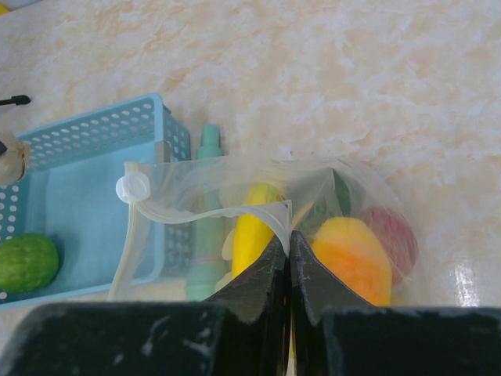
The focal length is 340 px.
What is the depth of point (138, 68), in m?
0.51
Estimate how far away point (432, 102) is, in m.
0.38
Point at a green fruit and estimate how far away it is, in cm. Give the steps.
Position in the image: (22, 262)
Edges: (12, 238), (29, 290)
Size in pixels = √((29 - 12)² + (290 - 238)²) = 55 px
Actual size ≈ 6.8 cm
Depth = focal length · actual size / size in pixels = 340 · 6.8 / 55 = 42.0 cm
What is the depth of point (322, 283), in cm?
8.8
